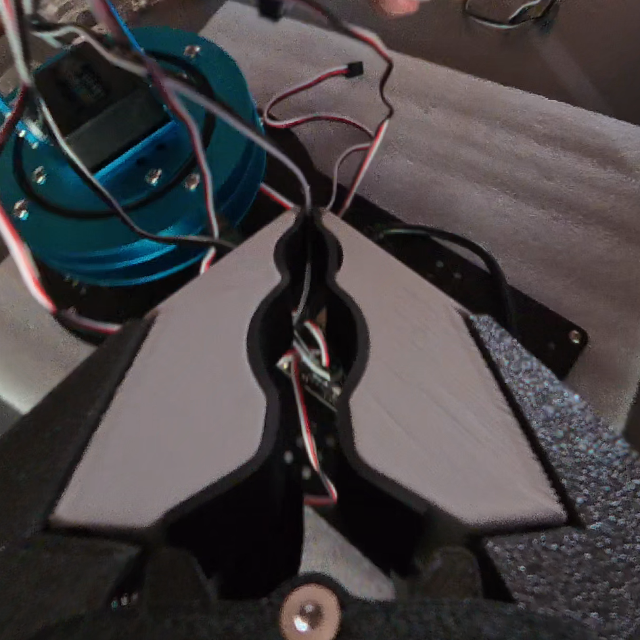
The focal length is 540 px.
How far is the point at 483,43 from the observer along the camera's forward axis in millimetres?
315

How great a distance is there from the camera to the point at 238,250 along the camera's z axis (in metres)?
0.11

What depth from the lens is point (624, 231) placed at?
0.856 ft

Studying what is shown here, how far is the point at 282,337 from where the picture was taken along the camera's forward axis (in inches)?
4.25

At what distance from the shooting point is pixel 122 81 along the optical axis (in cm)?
19.7

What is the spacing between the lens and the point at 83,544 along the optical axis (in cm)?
6.4

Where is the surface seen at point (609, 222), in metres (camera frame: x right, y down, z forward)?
(0.142, -0.049, 0.264)

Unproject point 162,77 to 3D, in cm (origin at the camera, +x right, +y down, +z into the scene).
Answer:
(-5.8, -8.9, 19.1)

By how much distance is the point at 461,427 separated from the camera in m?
0.08

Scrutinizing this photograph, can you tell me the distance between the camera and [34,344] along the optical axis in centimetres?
28.3

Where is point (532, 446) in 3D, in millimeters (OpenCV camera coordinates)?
(28, 16, 75)

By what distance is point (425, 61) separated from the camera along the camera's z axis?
12.33 inches
